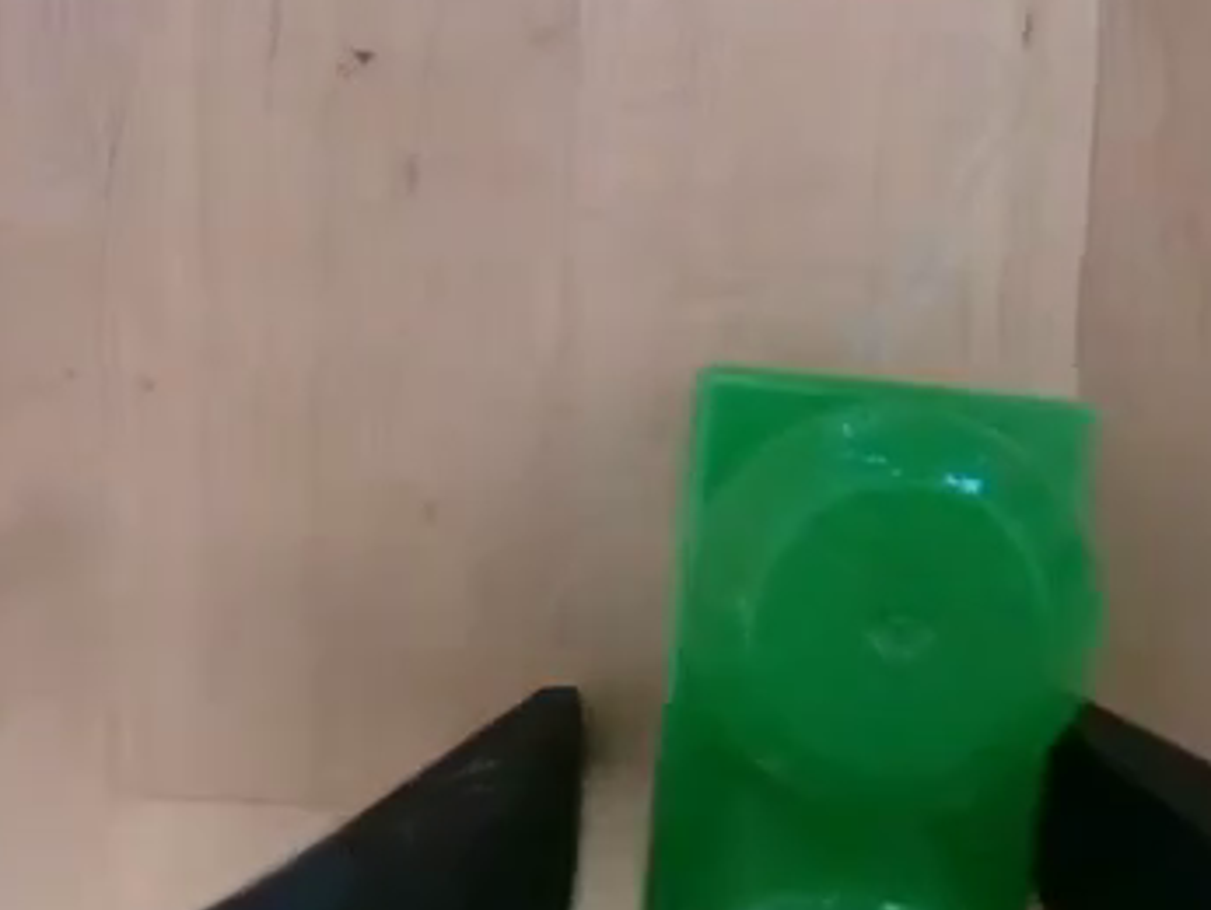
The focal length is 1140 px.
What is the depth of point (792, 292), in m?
0.10
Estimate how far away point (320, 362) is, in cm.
10.6
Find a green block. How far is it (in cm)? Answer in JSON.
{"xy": [873, 761], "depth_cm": 7.6}
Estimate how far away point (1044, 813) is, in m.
0.10
